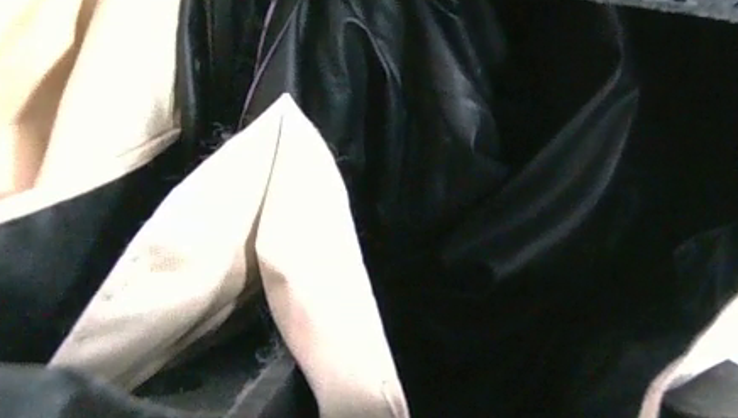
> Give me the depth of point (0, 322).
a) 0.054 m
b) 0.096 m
b
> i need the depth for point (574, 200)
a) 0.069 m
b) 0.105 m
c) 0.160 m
b
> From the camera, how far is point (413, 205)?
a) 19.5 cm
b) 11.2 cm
b
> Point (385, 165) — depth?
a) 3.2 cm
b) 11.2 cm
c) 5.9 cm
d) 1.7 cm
b
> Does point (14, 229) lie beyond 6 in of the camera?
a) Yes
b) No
b
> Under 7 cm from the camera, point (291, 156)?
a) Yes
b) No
b
